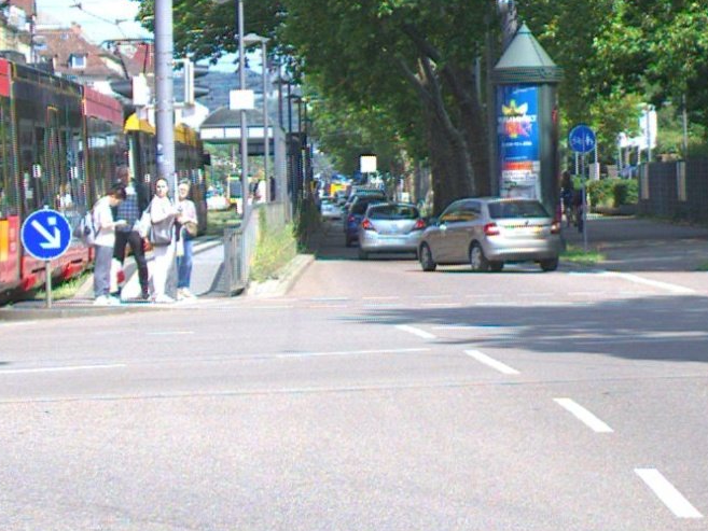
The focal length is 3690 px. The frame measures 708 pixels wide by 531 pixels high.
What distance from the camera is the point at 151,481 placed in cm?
1944

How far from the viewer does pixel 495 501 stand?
18171mm

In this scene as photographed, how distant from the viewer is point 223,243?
5059cm

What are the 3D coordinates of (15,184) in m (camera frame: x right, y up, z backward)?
(-4.17, 0.98, -45.48)

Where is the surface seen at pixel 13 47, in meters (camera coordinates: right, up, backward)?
(-4.78, 3.04, -51.84)

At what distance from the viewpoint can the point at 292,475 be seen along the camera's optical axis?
19909 mm

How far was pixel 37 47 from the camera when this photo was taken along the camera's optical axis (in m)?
53.1

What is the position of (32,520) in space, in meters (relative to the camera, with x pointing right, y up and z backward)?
(-1.49, -1.18, -17.17)

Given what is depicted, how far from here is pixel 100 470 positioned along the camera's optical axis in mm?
20202

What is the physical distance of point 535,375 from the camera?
94.4ft

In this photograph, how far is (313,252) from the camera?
58.1m

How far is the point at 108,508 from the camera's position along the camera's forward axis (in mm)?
17811
